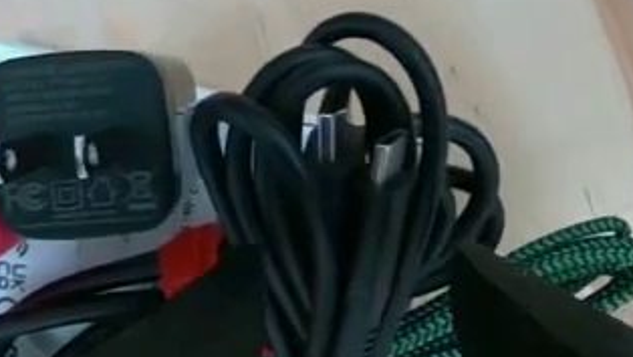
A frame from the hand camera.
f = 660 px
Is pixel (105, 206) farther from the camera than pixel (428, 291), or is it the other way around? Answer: Pixel (428, 291) sits farther back.
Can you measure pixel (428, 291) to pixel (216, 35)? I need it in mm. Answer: 88 mm
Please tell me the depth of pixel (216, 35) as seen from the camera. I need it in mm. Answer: About 178 mm.
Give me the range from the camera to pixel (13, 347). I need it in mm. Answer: Estimated at 151 mm.
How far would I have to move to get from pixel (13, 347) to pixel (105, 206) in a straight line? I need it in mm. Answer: Estimated: 62 mm.
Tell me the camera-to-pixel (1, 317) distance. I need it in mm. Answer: The camera is 142 mm from pixel (1, 317).
